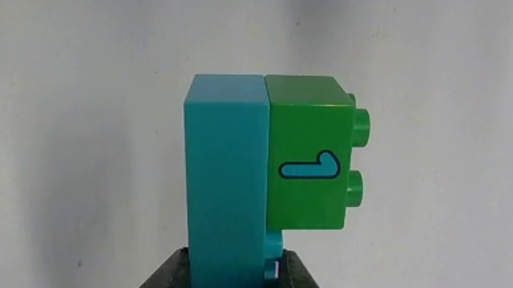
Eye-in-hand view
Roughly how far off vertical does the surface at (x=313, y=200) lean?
About 64 degrees.
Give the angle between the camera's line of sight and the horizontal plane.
About 56 degrees.
